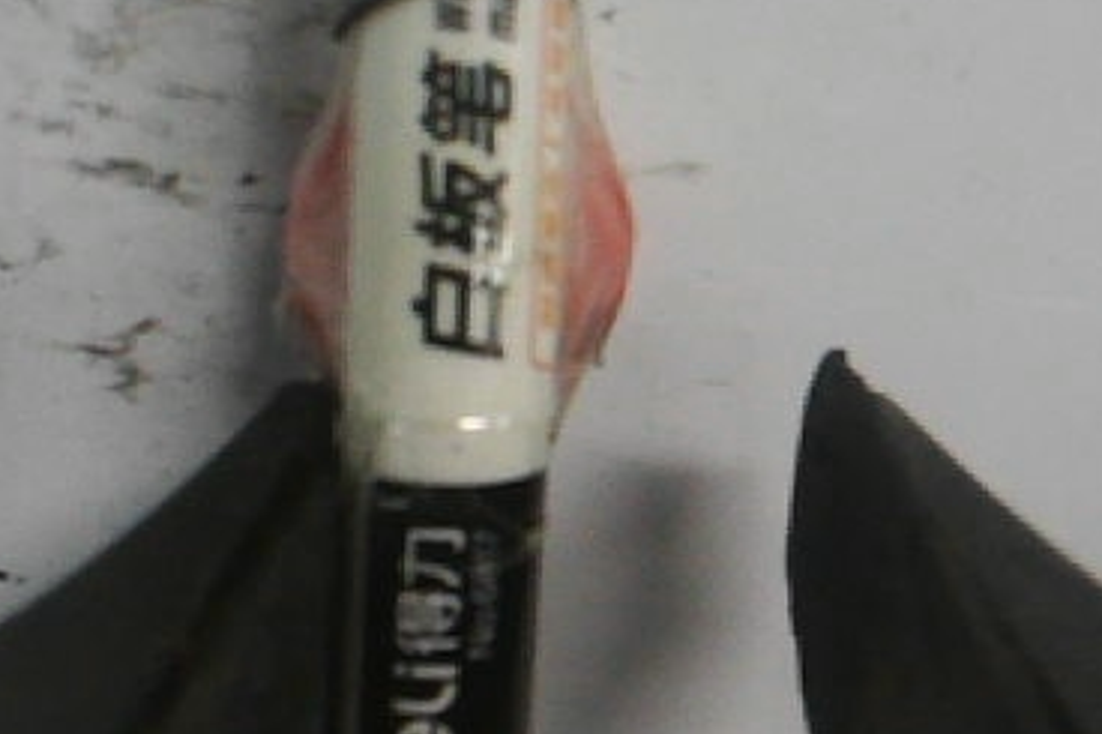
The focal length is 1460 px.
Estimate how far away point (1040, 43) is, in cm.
13.6
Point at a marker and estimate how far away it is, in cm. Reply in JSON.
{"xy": [456, 220], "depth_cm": 10.1}
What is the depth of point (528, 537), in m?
0.105
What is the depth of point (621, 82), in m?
0.131
